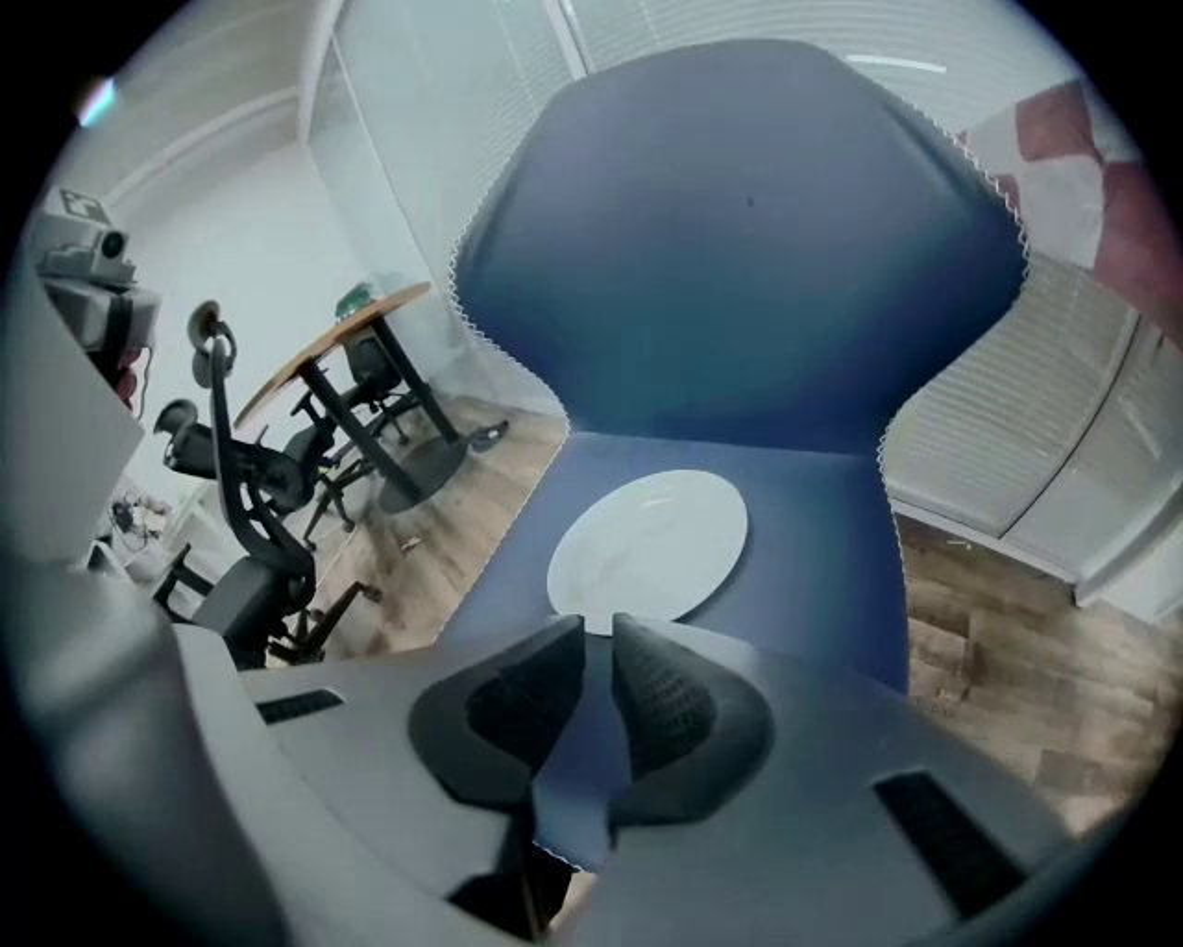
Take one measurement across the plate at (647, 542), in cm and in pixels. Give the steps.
Actual size ≈ 18.7 cm
Edge pixels: (551, 601), (743, 505)
Size in the image = √((743 - 551)² + (601 - 505)²) = 215 px
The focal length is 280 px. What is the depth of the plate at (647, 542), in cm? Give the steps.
Distance = focal length × actual size / size in the image = 280 × 18.7 / 215 = 24.4 cm
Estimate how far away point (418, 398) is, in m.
1.25
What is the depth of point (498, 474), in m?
1.17
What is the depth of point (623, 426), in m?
0.34
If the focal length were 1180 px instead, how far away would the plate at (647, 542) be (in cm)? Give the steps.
Distance = focal length × actual size / size in the image = 1180 × 18.7 / 215 = 102.6 cm
